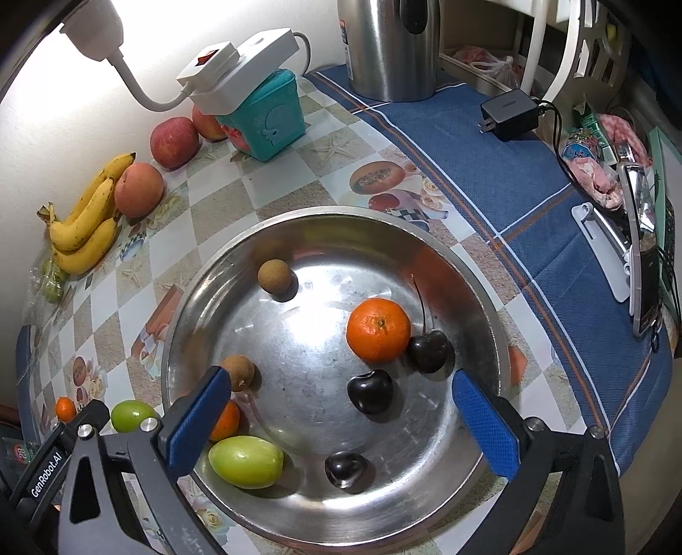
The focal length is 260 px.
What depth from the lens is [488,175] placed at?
20.6cm

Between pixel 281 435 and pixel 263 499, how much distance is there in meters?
0.052

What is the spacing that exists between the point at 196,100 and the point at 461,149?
0.852ft

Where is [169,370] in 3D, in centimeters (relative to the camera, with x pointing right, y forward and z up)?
(-12.4, 15.5, -5.6)

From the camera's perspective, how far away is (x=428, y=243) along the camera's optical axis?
0.156 metres

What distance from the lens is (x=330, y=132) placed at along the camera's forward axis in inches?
9.87

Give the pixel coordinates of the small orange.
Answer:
(225, 421)

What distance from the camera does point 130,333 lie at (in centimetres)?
20.6

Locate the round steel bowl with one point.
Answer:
[313,377]

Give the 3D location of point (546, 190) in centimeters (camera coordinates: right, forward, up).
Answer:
(21.6, 19.3, 10.8)

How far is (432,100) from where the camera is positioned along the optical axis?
0.847ft

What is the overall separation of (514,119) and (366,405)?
0.312 metres

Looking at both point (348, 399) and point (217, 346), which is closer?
point (348, 399)

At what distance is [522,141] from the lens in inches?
8.64

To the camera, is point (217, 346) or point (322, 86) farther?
point (322, 86)

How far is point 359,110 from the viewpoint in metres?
0.261

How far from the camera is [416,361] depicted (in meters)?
0.151

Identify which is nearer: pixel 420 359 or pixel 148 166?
pixel 420 359

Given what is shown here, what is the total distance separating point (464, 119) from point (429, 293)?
0.789 ft
